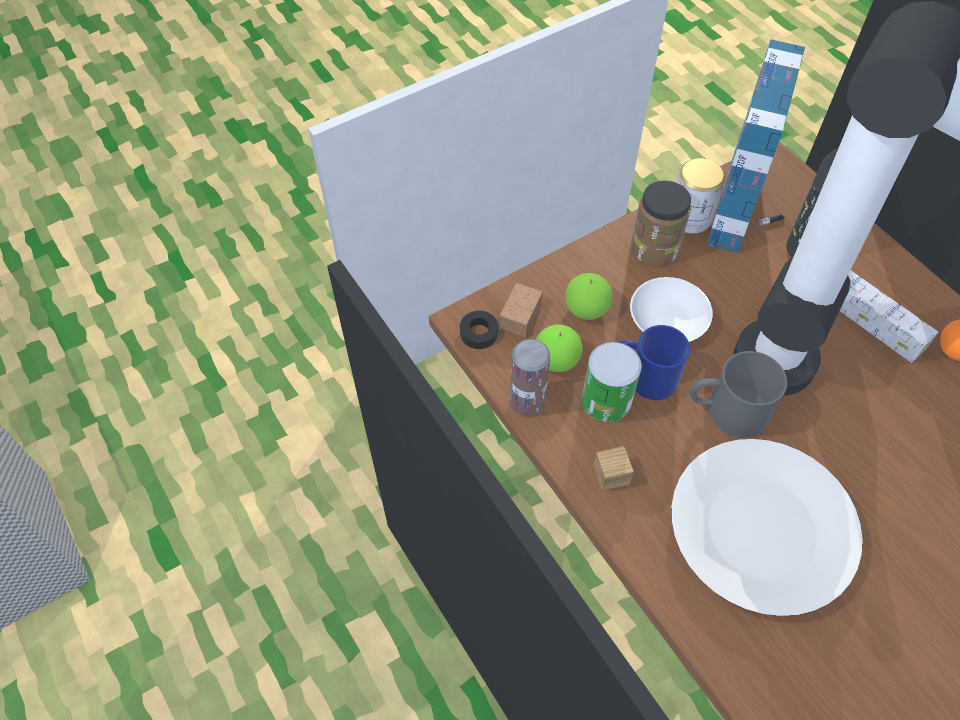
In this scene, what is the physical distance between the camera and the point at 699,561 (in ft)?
3.89

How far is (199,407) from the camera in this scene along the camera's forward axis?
2156 mm

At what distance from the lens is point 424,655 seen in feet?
6.02

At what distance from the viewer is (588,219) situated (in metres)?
2.17

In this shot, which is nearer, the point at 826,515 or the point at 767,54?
the point at 826,515

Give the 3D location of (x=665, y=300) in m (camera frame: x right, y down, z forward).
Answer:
(0.300, -0.096, 1.437)

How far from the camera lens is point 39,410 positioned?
2.15 m

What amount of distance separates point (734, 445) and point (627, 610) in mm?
736

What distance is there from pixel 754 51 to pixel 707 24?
0.19 m

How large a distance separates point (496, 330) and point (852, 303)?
562 millimetres

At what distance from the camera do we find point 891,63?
2.853ft

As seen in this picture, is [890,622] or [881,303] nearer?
[890,622]

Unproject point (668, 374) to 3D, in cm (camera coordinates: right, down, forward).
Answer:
(27.1, 2.1, 128.1)

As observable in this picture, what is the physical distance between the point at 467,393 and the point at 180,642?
844 millimetres

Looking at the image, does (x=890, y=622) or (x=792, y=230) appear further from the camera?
(x=792, y=230)

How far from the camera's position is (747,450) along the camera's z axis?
1274mm

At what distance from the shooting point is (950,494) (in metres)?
1.26
